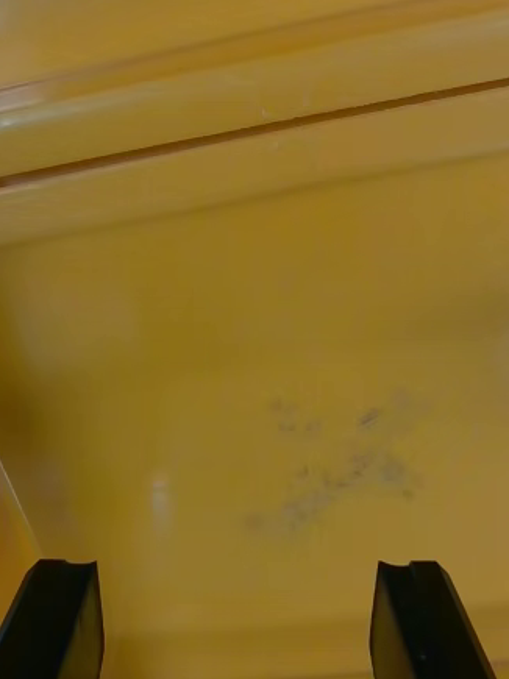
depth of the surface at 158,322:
23.7 centimeters.
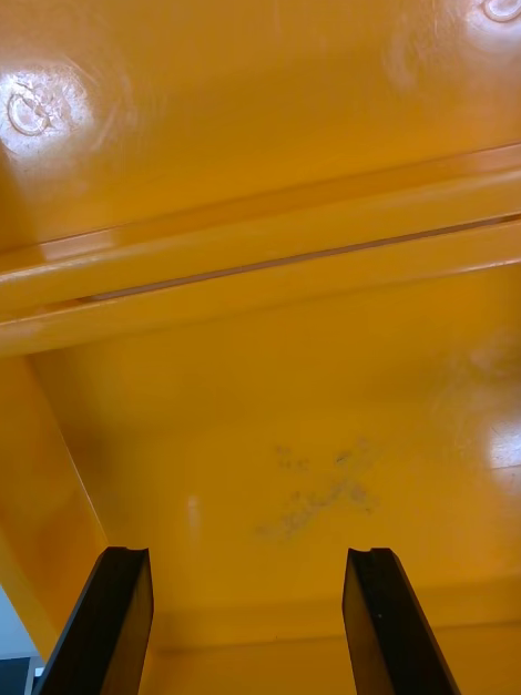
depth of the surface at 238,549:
28.5 centimeters.
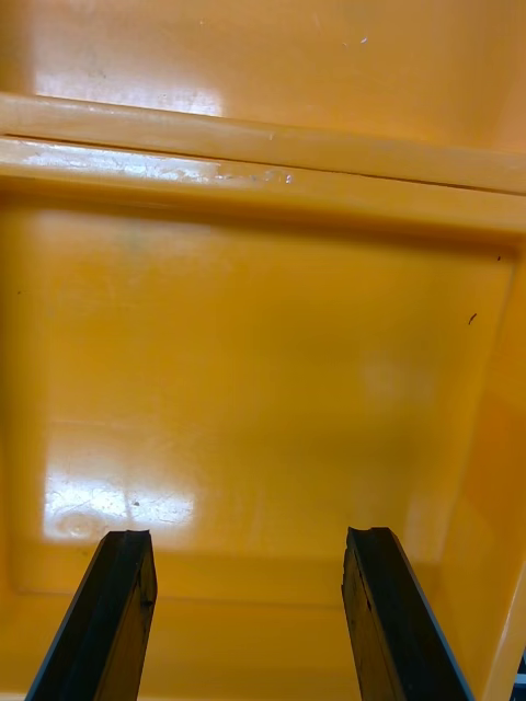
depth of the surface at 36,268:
24.3 centimeters.
